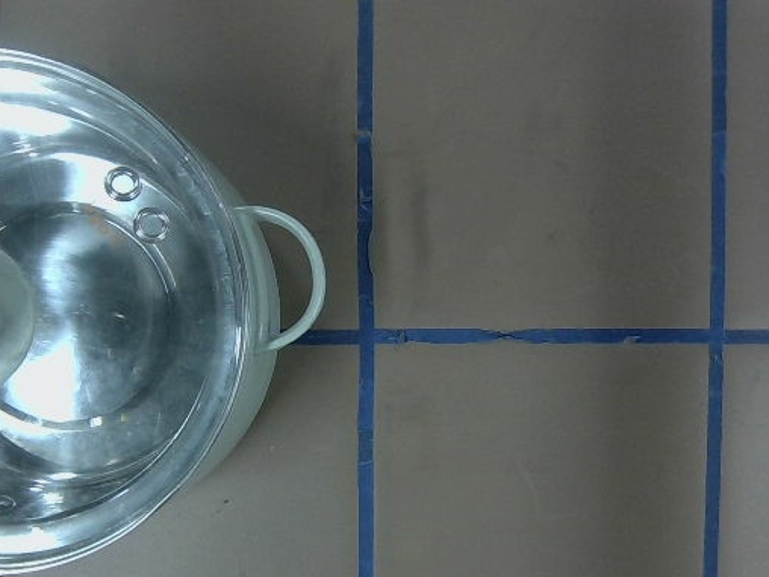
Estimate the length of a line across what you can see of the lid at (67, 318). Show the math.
Physical size ≈ 22.7 cm
Edges: (67, 67), (67, 559)
Apparent size = 559 − 67 = 492 px
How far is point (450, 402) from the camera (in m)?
0.47
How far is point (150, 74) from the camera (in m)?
0.45
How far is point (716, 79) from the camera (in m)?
0.46
